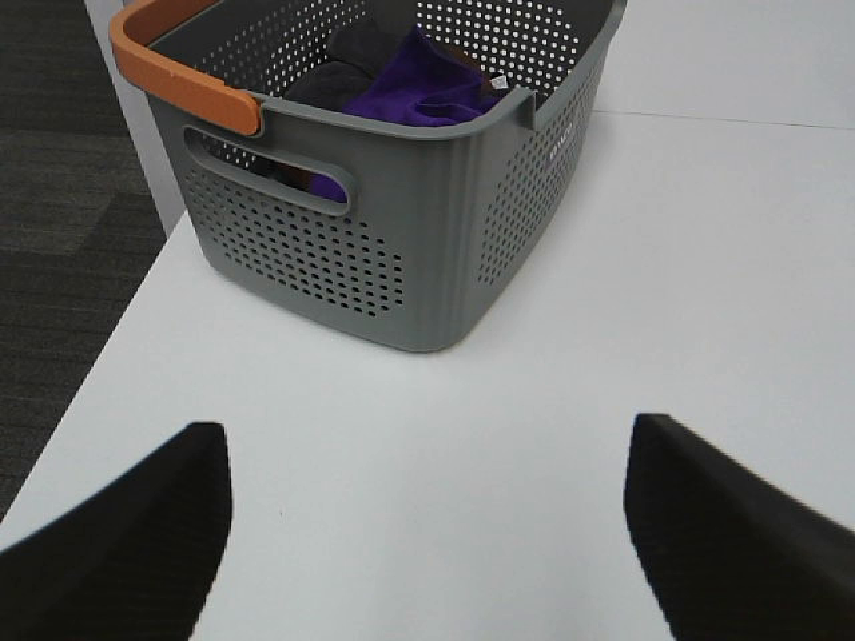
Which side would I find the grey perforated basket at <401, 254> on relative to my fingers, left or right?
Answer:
Left.
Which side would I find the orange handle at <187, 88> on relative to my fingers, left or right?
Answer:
Left.
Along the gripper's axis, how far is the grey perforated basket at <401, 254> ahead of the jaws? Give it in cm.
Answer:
Around 27.1 centimeters.
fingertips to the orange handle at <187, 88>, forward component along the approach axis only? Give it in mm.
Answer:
Around 271 millimeters.
